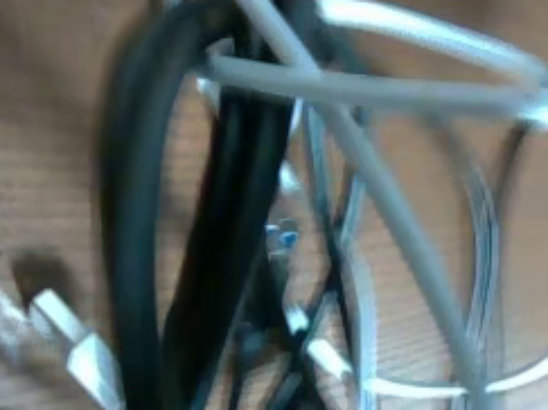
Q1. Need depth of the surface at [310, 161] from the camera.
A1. roughly 7.9 inches

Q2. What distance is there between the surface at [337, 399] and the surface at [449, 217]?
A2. roughly 3.2 inches

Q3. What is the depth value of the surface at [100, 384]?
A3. roughly 6.4 inches

